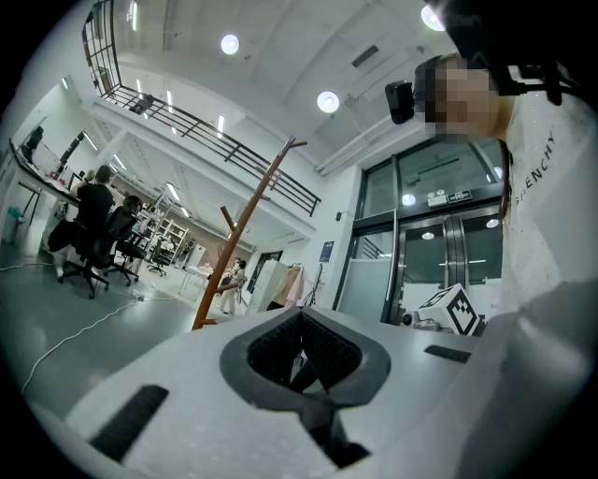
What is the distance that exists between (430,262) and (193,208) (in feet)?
24.341

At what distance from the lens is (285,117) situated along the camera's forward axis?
353.0cm

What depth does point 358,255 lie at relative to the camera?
3.004 meters

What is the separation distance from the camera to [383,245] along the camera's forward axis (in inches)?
101.00

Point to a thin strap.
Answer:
(306, 371)

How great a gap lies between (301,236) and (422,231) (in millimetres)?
3029

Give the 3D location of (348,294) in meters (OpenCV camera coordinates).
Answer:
(0.974, 1.149, 2.639)

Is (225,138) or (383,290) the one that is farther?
(225,138)

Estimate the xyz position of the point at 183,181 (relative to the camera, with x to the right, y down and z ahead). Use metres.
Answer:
(-3.514, -1.690, 3.358)

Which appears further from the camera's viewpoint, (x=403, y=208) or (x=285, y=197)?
(x=285, y=197)

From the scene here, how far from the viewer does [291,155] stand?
4296 mm

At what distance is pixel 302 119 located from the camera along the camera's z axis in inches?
137.02

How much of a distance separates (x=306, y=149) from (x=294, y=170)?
983mm

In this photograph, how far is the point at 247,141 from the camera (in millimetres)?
3534

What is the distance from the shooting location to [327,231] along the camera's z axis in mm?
3536

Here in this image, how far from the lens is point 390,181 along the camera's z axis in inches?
122.01

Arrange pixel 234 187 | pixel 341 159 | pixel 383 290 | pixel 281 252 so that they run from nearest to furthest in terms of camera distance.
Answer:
pixel 383 290
pixel 234 187
pixel 341 159
pixel 281 252

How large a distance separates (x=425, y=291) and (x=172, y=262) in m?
7.731
